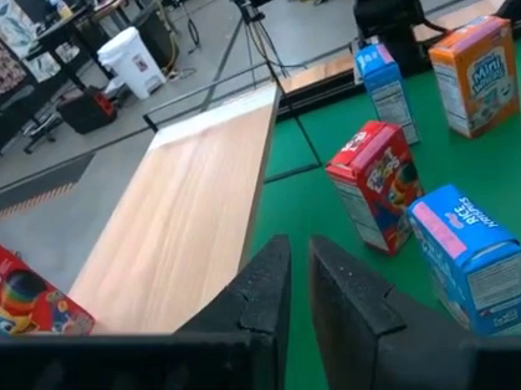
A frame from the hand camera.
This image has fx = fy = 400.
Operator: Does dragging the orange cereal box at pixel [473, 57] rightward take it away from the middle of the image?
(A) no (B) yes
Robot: (B) yes
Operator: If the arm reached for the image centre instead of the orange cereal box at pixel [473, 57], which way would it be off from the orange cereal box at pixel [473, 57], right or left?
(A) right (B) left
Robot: (B) left
